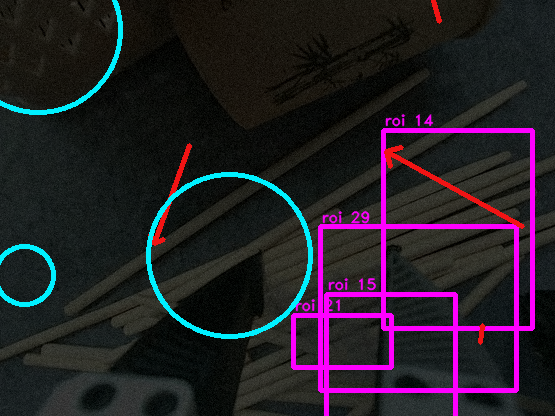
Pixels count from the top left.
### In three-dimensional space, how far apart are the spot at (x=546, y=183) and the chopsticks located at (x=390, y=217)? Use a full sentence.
distance from the spot at (x=546, y=183) to the chopsticks located at (x=390, y=217) is roughly 70 mm

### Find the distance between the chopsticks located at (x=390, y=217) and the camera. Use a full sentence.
The distance from the camera to the chopsticks located at (x=390, y=217) comes out to 168 mm.

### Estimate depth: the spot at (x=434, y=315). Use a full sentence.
From the lens, the spot at (x=434, y=315) is about 96 mm away.

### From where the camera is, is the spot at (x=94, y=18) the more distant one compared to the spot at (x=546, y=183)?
No

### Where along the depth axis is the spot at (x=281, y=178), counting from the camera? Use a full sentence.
In this image, the depth of the spot at (x=281, y=178) is roughly 176 mm.

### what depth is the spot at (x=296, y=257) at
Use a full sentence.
The spot at (x=296, y=257) has a depth from the camera of 172 mm.

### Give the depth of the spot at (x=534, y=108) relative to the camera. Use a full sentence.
The camera is separated from the spot at (x=534, y=108) by 169 mm.

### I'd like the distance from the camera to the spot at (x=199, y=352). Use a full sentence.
The distance from the camera to the spot at (x=199, y=352) is 90 mm.

